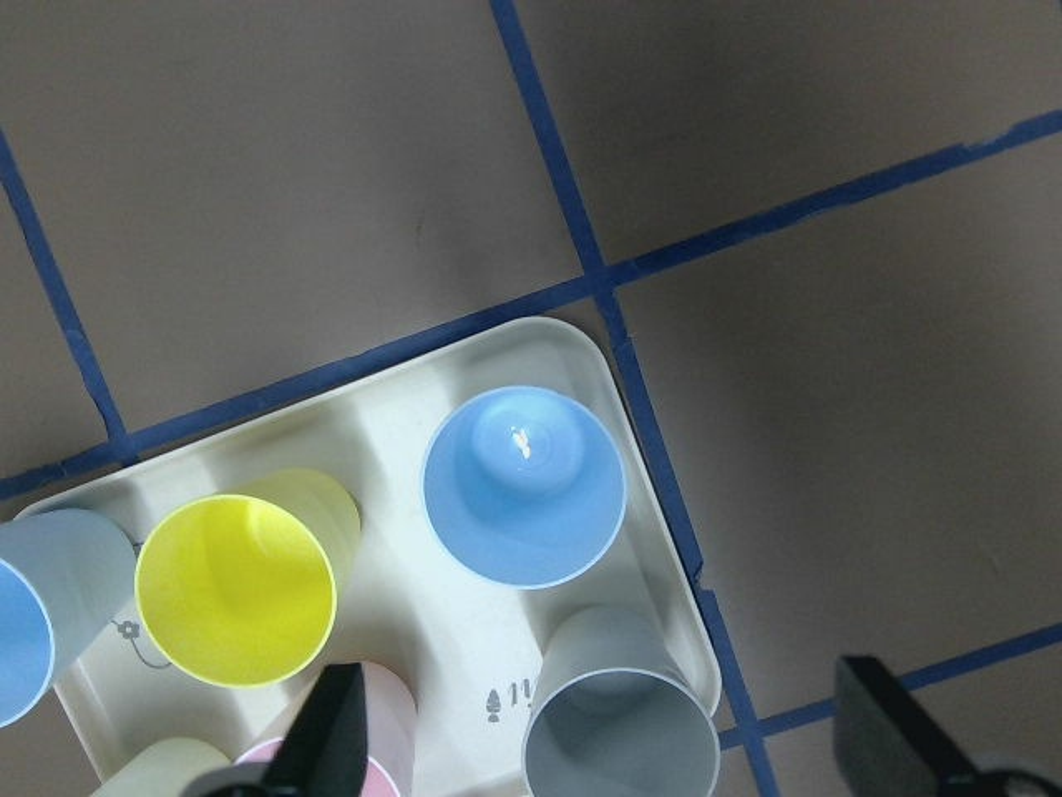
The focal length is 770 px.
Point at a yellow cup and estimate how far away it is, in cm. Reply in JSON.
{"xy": [233, 576], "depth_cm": 32.5}
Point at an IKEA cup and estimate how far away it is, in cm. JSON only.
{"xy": [523, 485], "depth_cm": 35.3}
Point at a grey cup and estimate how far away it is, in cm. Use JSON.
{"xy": [618, 731], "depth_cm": 34.7}
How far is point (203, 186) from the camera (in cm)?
34.0
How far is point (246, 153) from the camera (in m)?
0.338
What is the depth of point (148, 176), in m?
0.339
